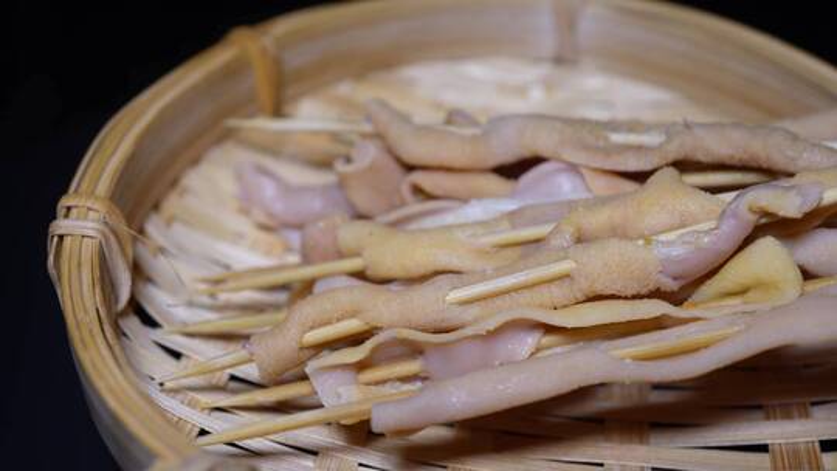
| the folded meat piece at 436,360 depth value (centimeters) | 28.9 |
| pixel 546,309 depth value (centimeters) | 28.4 |
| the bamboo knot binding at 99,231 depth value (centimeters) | 30.4 |
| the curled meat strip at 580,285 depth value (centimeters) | 28.1 |
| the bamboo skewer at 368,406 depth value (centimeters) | 27.5 |
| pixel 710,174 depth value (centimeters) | 31.5 |
